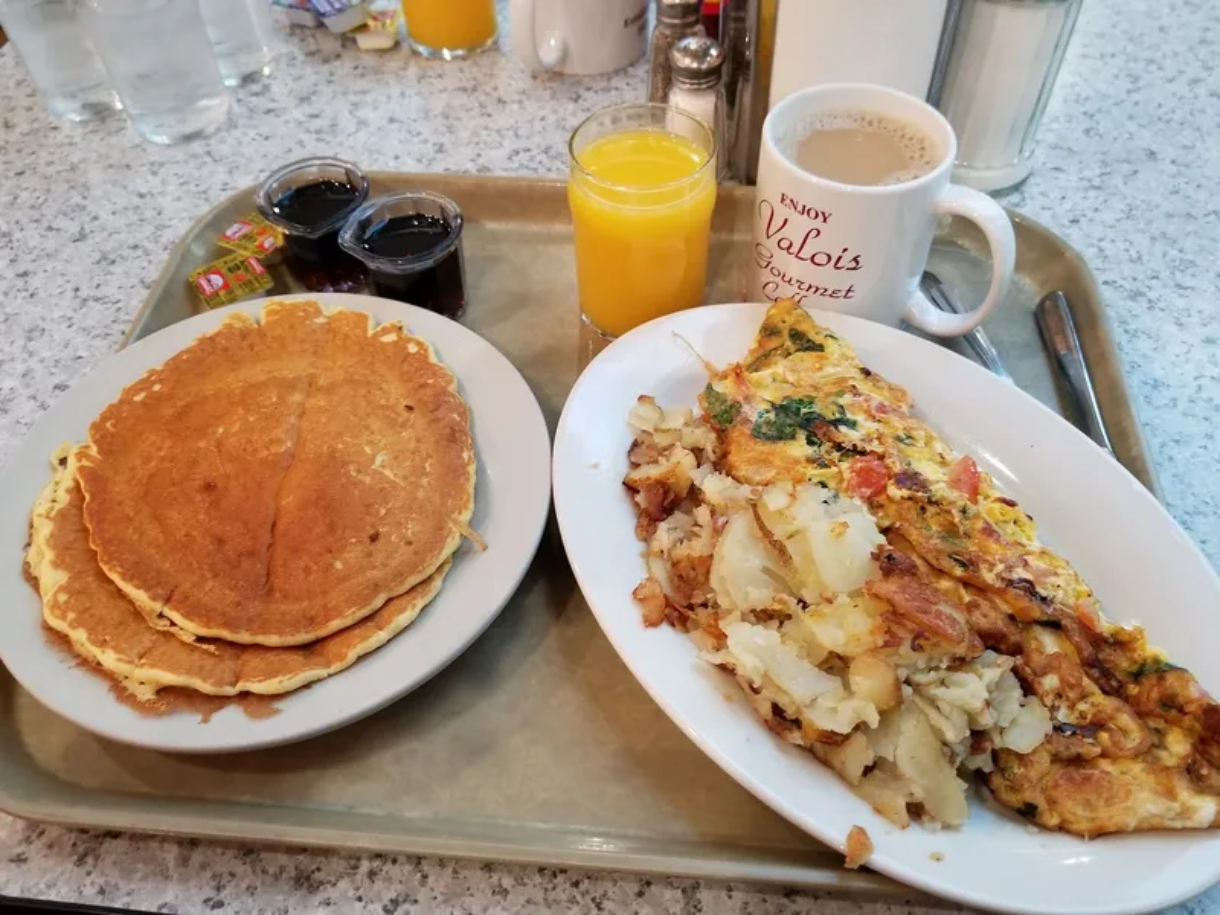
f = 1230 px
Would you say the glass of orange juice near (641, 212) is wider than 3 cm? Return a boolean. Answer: True
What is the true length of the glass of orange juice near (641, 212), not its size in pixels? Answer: 10.7 cm.
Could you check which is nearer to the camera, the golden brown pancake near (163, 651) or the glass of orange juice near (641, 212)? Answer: The golden brown pancake.
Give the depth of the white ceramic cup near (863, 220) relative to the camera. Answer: 51.8 cm.
